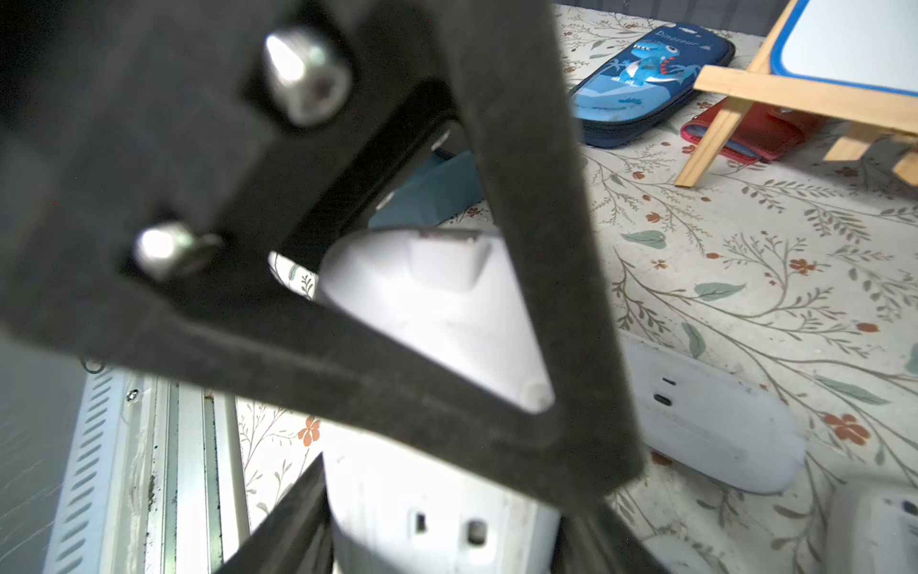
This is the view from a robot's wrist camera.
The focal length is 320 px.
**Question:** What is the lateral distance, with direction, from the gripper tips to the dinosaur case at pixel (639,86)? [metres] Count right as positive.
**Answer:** 0.199

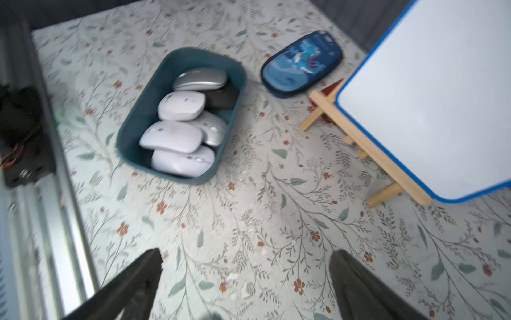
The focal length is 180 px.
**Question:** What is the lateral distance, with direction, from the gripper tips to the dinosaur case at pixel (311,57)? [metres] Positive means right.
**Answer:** 0.140

